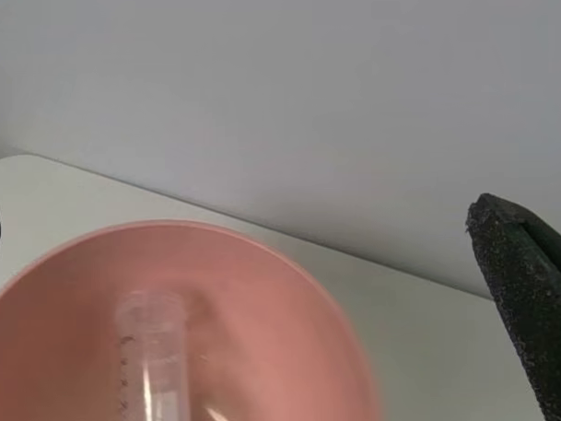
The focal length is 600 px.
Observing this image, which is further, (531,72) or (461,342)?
(461,342)

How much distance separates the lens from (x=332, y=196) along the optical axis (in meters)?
0.31

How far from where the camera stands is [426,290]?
1.094 ft

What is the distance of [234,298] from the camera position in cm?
26.4

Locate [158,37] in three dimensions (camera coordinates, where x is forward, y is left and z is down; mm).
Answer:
(263, 55, -77)

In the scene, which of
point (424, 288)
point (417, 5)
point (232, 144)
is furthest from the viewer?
point (424, 288)

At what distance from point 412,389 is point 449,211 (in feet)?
0.29

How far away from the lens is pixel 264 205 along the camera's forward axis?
33.3 cm

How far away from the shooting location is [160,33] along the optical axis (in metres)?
0.26

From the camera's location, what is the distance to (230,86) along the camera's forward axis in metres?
0.27

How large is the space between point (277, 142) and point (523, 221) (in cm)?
19.0

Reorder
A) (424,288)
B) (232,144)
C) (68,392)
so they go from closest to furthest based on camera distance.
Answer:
1. (68,392)
2. (232,144)
3. (424,288)

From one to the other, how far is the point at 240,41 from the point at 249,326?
0.12 metres

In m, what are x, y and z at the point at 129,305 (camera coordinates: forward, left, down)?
(0.260, 0.068, 0.043)

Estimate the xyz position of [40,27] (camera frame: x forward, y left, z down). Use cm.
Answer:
(27.5, 11.5, -8.9)

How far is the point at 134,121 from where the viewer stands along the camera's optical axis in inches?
12.15

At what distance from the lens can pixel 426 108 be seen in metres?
0.26

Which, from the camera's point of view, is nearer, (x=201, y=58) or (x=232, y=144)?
(x=201, y=58)

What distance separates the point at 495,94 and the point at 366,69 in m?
0.05

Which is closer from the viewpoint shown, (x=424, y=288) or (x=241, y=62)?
(x=241, y=62)

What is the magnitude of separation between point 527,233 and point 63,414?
208mm

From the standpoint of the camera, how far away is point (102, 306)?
0.26 metres

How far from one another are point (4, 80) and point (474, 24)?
23.5cm
